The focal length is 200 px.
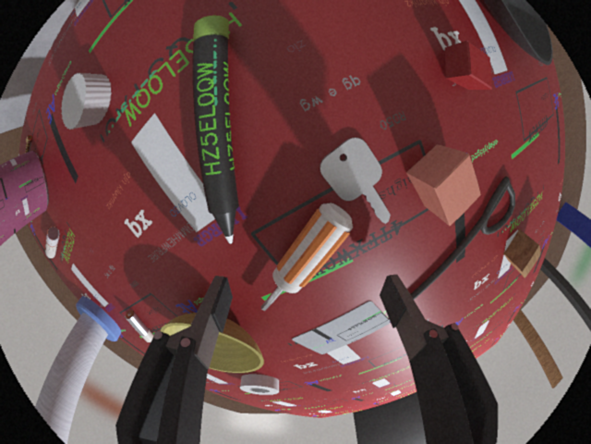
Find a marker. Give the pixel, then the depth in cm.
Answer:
(214,120), 7.1 cm

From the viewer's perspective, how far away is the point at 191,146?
0.090m

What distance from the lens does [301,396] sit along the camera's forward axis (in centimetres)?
29.8

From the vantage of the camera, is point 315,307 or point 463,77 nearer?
point 463,77

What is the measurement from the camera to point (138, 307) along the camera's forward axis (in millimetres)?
157

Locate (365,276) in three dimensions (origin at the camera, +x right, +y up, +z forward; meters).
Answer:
(0.050, -0.039, 0.133)

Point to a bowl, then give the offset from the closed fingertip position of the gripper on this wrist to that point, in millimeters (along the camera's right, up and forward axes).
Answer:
(225, 347), offset (-80, -91, 58)

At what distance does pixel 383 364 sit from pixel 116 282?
366mm

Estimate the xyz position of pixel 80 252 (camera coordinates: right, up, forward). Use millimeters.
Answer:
(-236, -34, 124)

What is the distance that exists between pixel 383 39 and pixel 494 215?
0.538 ft

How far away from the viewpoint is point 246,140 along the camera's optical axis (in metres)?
0.090

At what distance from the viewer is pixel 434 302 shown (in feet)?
0.519

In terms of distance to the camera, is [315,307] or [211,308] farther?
[315,307]

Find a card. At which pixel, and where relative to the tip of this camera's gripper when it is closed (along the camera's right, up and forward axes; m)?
(344,328), offset (0.038, -0.060, 0.052)

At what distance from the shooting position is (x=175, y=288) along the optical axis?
13.8 cm

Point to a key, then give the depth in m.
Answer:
[355, 174], 0.096 m

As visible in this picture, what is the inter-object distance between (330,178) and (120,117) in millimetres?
133

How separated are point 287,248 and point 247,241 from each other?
0.080ft

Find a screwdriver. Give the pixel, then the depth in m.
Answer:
(310, 250), 0.096 m

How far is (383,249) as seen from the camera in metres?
0.122

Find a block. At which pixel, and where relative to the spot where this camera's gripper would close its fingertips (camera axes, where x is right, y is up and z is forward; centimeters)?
(445,182), offset (6.1, 5.8, -4.0)

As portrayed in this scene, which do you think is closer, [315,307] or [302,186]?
[302,186]

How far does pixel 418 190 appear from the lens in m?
0.097
